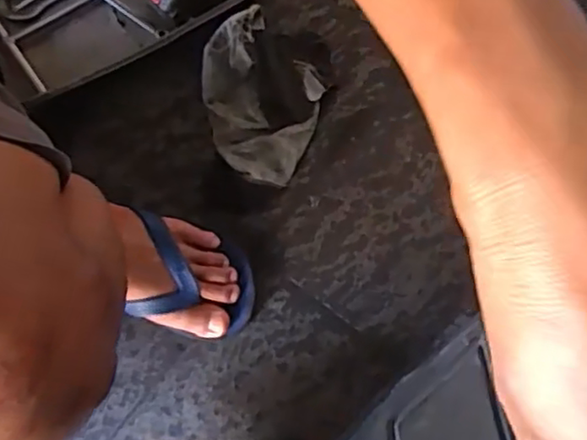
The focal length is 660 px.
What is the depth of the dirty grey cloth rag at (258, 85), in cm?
72.5
